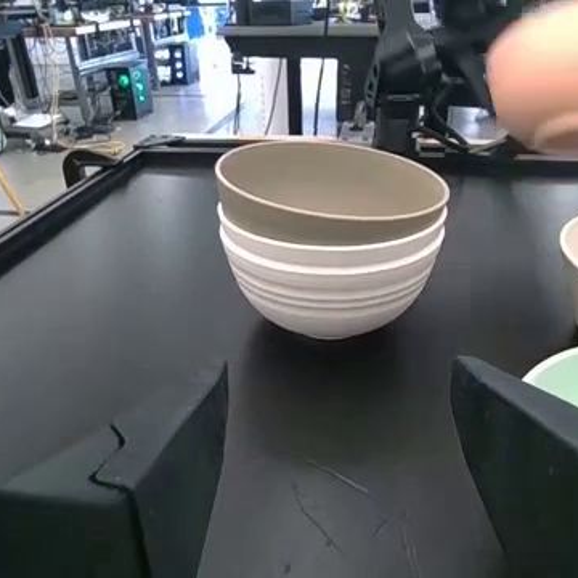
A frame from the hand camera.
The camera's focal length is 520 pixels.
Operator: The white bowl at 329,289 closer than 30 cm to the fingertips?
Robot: Yes.
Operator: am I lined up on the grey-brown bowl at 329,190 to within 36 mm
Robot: Yes.
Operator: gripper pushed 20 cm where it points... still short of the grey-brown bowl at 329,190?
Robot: Yes.
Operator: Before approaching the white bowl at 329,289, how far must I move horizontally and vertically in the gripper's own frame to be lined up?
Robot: Right by 1.0 cm; down by 4.8 cm.
